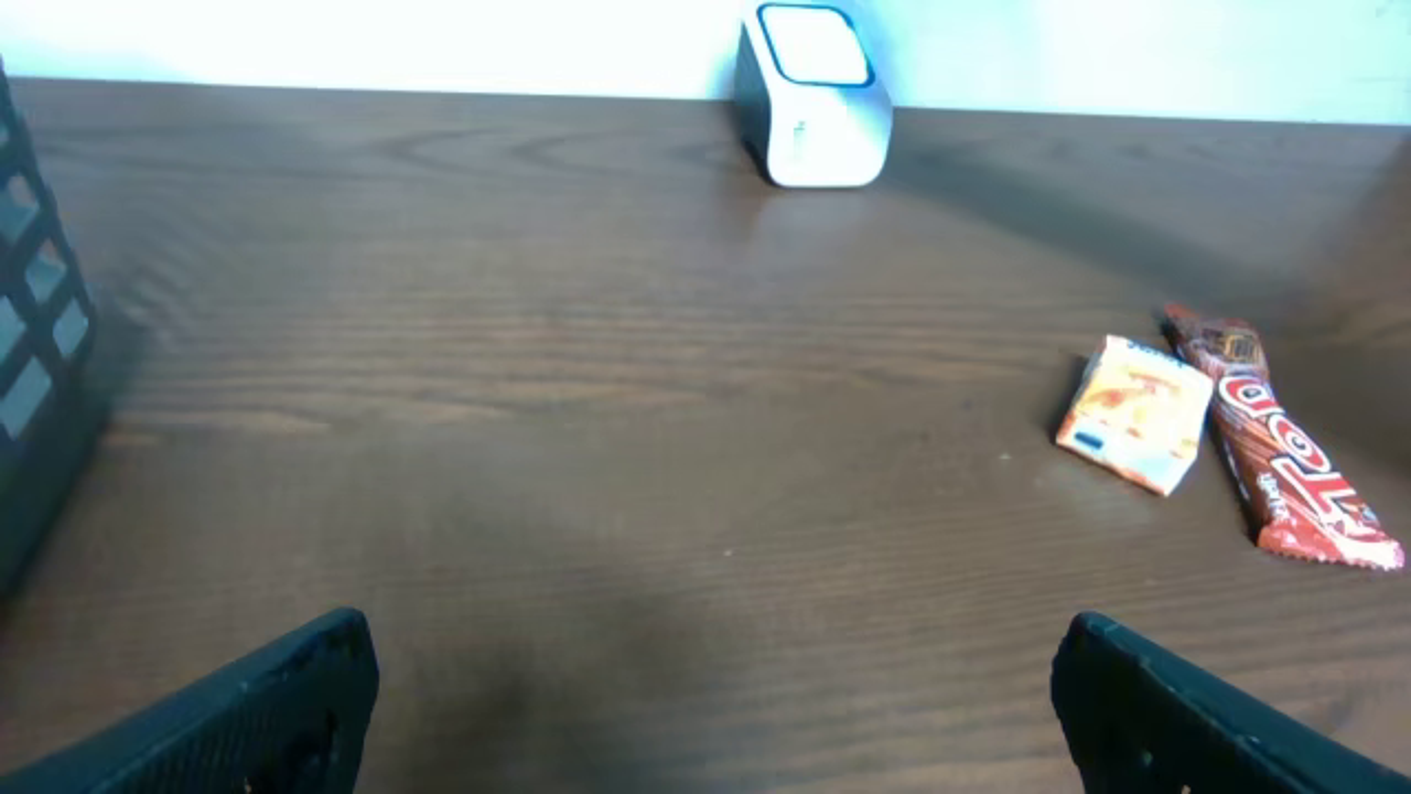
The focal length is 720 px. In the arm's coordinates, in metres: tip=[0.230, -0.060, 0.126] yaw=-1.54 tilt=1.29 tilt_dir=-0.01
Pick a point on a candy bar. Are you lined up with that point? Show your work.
Candy bar: at (1315, 519)
Spot straight below the gripper: below the picture
Gap right in the picture: about 0.281 m
Gap up in the picture: about 0.143 m
Picture right, in the arm's axes = (cos(yaw), sin(yaw)) = (cos(-1.54), sin(-1.54)) = (0.031, -1.000)
Picture up, in the arm's axes = (-sin(yaw), cos(yaw)) = (1.000, 0.031)
Move = gap right * picture right + gap up * picture up = 0.281 * (0.031, -1.000) + 0.143 * (1.000, 0.031) = (0.152, -0.277) m
New position = tip + move = (0.230, -0.060) + (0.152, -0.277) = (0.382, -0.337) m
Distance to move = sqrt(0.152^2 + (-0.277)^2) = 0.316 m
Lined up (within 0.02 m)? 0.316 >= 0.02, so no
